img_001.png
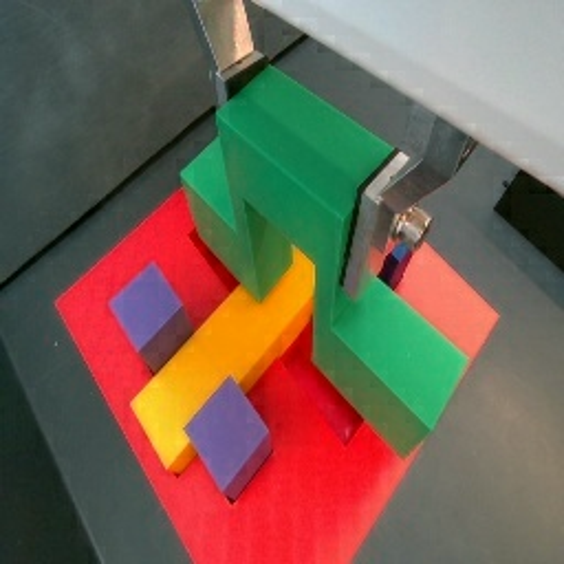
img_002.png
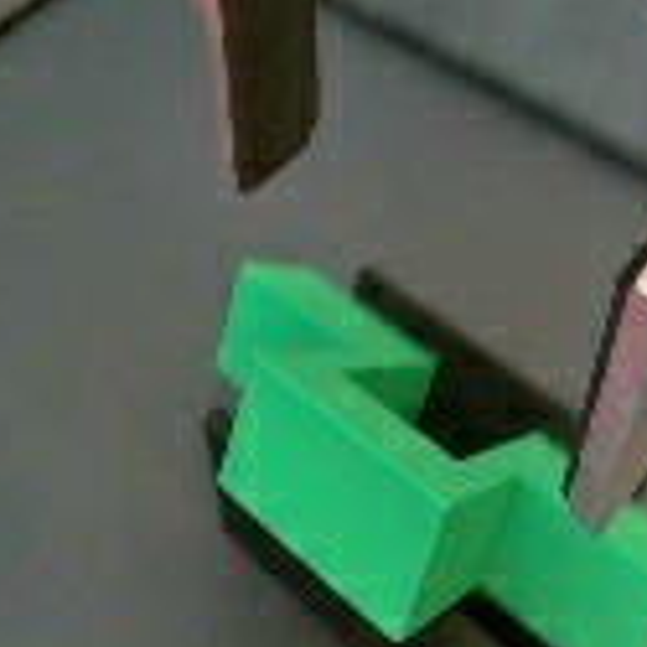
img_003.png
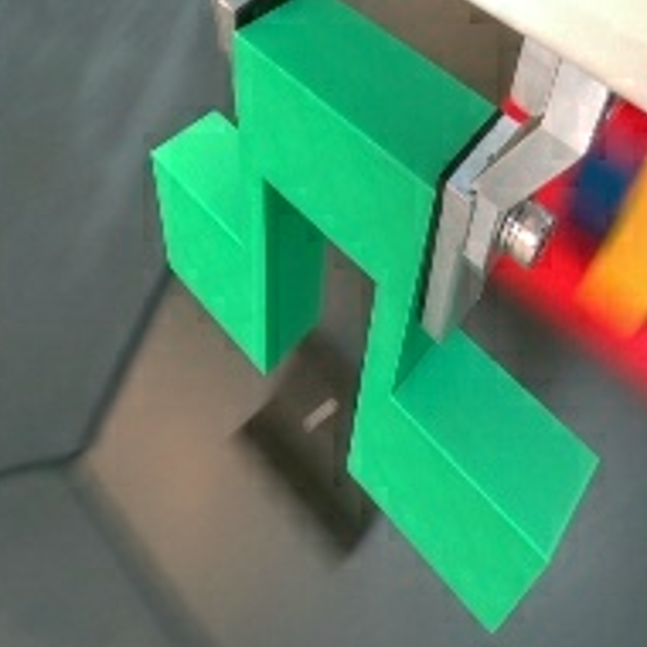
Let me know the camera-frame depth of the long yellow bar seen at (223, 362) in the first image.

8.1 in.

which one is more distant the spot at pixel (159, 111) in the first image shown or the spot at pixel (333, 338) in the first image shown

The spot at pixel (159, 111) in the first image shown.

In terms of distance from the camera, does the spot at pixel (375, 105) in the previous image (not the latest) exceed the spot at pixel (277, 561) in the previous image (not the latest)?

Yep.

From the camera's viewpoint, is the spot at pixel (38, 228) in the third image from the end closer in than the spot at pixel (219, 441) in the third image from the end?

Nope.

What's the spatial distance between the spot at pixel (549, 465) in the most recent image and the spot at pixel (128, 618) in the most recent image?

17.5 in.

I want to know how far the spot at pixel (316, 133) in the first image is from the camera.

5.1 in.

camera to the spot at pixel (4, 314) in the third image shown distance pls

19.2 in.

